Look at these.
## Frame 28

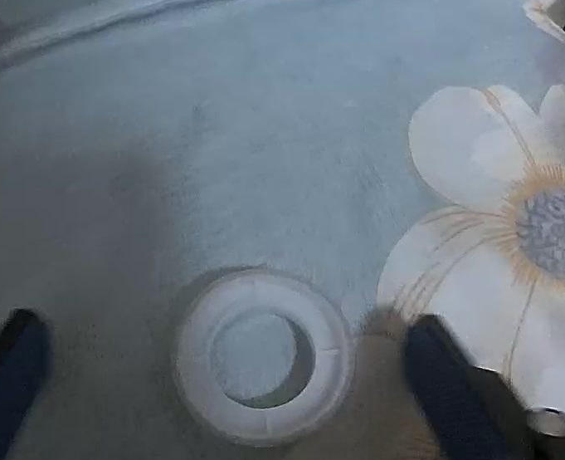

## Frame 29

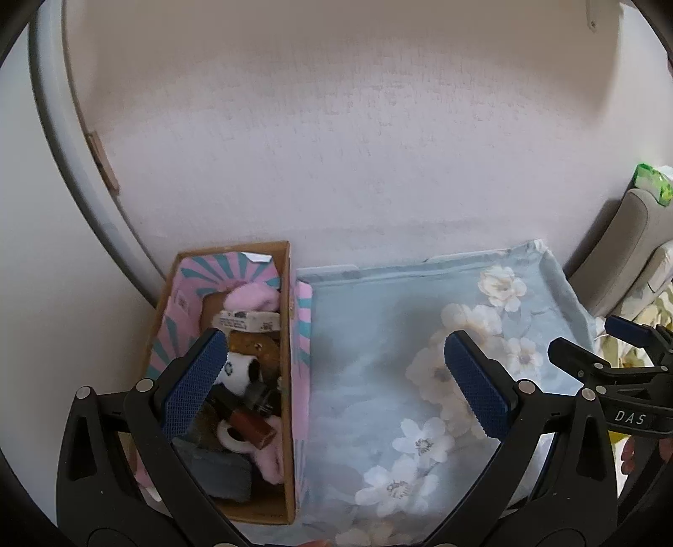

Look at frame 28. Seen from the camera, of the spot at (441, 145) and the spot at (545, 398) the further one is the spot at (441, 145).
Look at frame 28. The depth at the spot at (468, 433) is 84 mm.
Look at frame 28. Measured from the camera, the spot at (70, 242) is 130 mm away.
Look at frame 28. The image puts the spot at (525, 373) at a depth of 120 mm.
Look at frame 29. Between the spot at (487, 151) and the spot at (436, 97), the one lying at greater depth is the spot at (487, 151).
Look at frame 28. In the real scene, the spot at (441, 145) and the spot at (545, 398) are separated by 79 mm, point to point.
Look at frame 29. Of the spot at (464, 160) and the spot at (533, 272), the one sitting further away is the spot at (533, 272).
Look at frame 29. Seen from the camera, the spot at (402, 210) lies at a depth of 348 mm.
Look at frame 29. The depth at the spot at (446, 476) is 233 mm.
